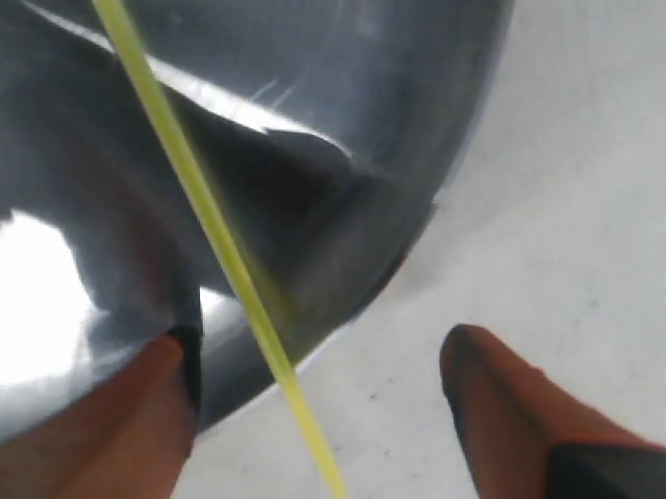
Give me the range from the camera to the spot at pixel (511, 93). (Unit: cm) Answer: 14.4 centimeters from the camera.
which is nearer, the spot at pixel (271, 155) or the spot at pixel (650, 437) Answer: Looks like the spot at pixel (271, 155).
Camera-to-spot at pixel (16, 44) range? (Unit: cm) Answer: Roughly 10.9 centimeters from the viewpoint.
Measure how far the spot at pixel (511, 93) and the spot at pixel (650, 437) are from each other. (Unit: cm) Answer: About 16.7 centimeters apart.
